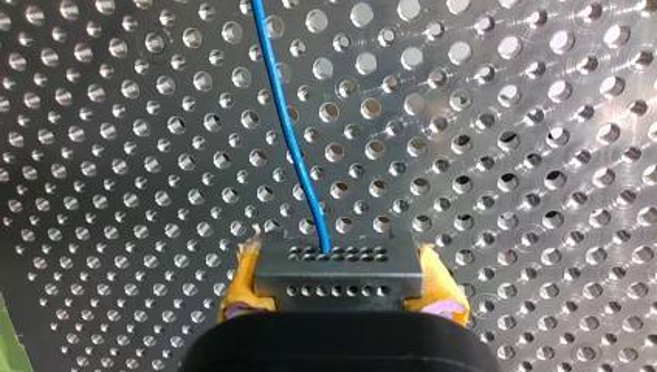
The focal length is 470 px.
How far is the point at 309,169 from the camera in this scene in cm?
23.5

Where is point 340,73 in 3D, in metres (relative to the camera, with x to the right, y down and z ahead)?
(0.004, -0.057, 0.213)

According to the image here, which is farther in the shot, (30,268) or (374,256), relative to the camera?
(30,268)

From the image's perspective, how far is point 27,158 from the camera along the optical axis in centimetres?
26.6

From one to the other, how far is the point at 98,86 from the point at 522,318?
251mm

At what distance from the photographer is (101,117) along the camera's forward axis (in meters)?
0.245

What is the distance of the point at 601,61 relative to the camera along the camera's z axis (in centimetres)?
19.1

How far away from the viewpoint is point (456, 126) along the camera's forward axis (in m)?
0.213

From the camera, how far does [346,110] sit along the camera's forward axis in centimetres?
21.9

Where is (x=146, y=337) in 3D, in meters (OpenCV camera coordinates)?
(-0.121, 0.091, 0.308)

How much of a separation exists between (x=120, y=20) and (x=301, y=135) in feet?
0.332

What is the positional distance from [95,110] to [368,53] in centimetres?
14.6

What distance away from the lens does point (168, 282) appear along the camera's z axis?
284 millimetres

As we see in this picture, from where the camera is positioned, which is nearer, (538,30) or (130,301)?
(538,30)

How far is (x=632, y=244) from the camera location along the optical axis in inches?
8.65

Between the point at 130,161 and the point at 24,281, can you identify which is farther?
the point at 24,281

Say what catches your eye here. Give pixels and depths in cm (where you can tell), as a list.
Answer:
- silver tabletop [502,155]: 21.4 cm
- blue cable [290,130]
- dark grey connector [338,268]: 10.9 cm

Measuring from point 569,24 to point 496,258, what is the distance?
112 millimetres
